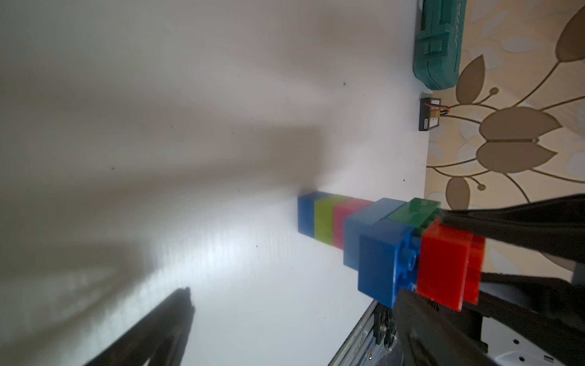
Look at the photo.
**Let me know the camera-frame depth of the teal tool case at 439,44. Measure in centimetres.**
roughly 35.8cm

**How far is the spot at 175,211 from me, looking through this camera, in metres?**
roughly 0.111m

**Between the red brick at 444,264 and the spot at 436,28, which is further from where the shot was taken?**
the spot at 436,28

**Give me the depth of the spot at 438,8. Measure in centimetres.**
roughly 35.3cm

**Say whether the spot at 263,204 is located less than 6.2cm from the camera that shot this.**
no

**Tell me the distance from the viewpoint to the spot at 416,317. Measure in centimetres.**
roughly 7.9cm

